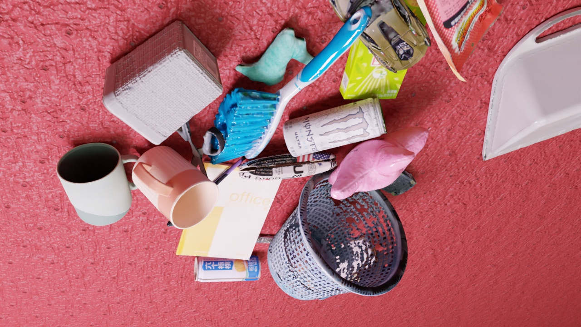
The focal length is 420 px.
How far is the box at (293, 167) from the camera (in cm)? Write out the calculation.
Opposite edges: (240, 170), (336, 162)
True span across the view: about 15.8 cm
Apparent span = sqrt((336 - 240)^2 + (170 - 162)^2) = 96 px
Depth = focal length * true span / apparent span = 420 * 15.8 / 96 = 69.1 cm
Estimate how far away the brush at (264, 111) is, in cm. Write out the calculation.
Opposite edges: (364, 7), (235, 158)
True span across the view: about 26.0 cm
Apparent span = sqrt((364 - 235)^2 + (158 - 7)^2) = 199 px
Depth = focal length * true span / apparent span = 420 * 26.0 / 199 = 54.9 cm
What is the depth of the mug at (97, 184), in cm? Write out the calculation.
Opposite edges: (98, 142), (98, 226)
True span across the view: about 12.6 cm
Apparent span = 226 - 142 = 84 px
Depth = focal length * true span / apparent span = 420 * 12.6 / 84 = 63.0 cm
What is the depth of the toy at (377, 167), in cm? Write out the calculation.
Opposite edges: (328, 180), (423, 147)
True span across the view: about 15.6 cm
Apparent span = sqrt((423 - 328)^2 + (180 - 147)^2) = 101 px
Depth = focal length * true span / apparent span = 420 * 15.6 / 101 = 64.9 cm
